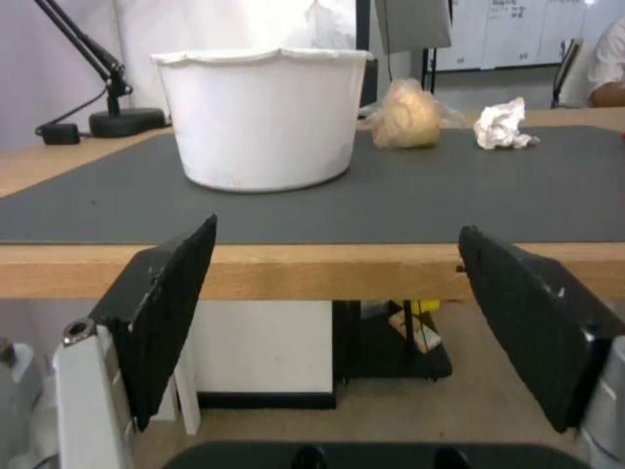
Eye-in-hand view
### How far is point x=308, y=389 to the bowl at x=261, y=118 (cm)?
Around 98.0 centimeters

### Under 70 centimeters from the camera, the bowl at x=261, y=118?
Yes

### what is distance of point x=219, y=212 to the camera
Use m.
Around 0.268 meters

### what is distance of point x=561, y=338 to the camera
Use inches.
Around 3.1 inches

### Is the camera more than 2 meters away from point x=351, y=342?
No

